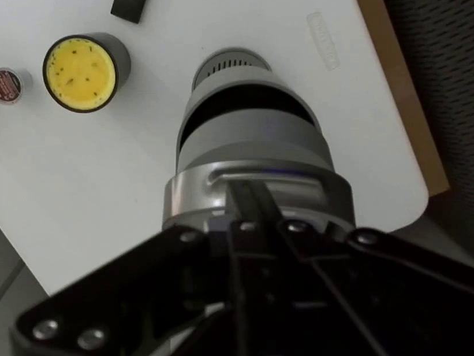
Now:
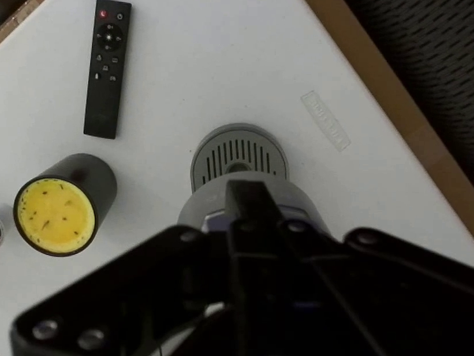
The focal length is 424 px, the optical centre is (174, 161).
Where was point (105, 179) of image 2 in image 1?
[124, 58]
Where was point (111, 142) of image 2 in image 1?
[134, 27]
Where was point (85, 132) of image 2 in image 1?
[112, 11]
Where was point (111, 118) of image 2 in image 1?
[138, 4]
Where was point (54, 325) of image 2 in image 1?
on the gripper
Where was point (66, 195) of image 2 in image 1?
[93, 57]
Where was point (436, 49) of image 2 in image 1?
[426, 0]
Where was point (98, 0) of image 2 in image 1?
out of view
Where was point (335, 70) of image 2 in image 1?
out of view
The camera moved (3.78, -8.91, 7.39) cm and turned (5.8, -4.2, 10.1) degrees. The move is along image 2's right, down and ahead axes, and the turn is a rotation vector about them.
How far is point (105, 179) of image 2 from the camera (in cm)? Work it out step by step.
Match in image 1: (124, 58)
Lens distortion: small
With the camera's turn undone = (124, 58) rotated by (-5.8, 4.2, -10.1) degrees = (143, 110)
Parallax in y = 110 - 179 = -69 px
Pixels from centre = 110 - 161 = -51 px
Depth = (focal length × move down - pixels from centre × move ahead) / parallax = (424 × (-8.91) - (-51) × 7.39) / (-69) = (-3777.84 - (-376.89)) / (-69) = -3400.95 / (-69) = 49.3 cm
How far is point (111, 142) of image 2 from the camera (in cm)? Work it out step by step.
Match in image 1: (134, 27)
Lens distortion: small
With the camera's turn undone = (134, 27) rotated by (-5.8, 4.2, -10.1) degrees = (147, 79)
Parallax in y = 79 - 142 = -63 px
Pixels from centre = 79 - 161 = -82 px
Depth = (focal length × move down - pixels from centre × move ahead) / parallax = (424 × (-8.91) - (-82) × 7.39) / (-63) = (-3777.84 - (-605.98)) / (-63) = -3171.86 / (-63) = 50.3 cm
